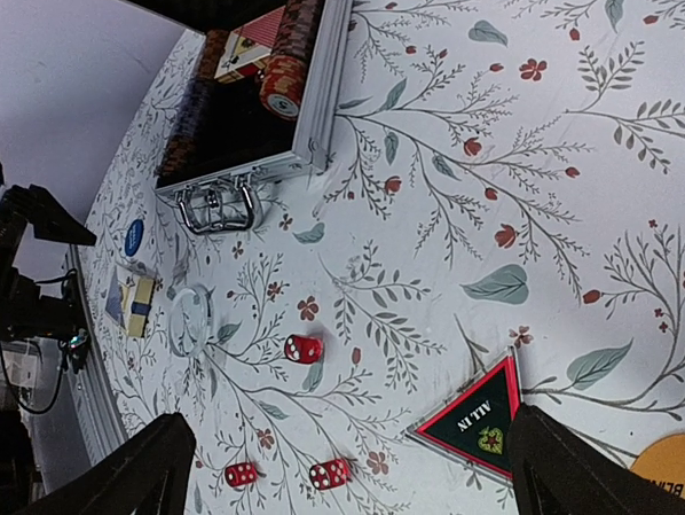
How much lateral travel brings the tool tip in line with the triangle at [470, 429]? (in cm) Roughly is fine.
Taken left-right from the claw, the triangle at [470, 429] is located 6 cm to the right.
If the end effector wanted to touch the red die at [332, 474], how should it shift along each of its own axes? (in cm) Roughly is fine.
The TCP reaches the red die at [332, 474] after a tool-frame translation of 1 cm to the left, 11 cm down and 5 cm forward.
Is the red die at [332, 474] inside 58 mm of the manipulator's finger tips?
no
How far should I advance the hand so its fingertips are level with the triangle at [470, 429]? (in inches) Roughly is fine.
Measured along the approach axis, the fingertips are short of the triangle at [470, 429] by 2 in.
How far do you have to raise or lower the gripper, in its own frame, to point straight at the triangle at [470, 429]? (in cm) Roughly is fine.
In the gripper's frame, the vertical correction needed to align with the triangle at [470, 429] is 6 cm down.
